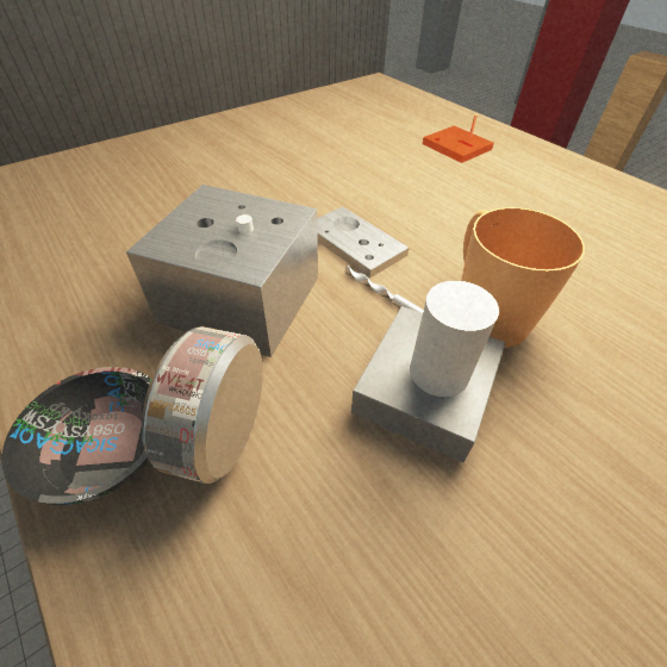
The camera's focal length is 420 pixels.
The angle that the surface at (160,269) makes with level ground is 90 degrees.
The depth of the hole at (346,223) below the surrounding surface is 0.3 inches.
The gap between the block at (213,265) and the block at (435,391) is 3.0 inches.
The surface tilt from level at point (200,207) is 0 degrees.
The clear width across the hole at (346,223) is 1.0 inches.
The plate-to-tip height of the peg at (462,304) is 2.5 inches.
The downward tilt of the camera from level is 48 degrees.
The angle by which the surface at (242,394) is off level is 90 degrees.
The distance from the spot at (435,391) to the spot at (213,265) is 6.7 inches.
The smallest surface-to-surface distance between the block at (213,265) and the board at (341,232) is 1.4 inches.
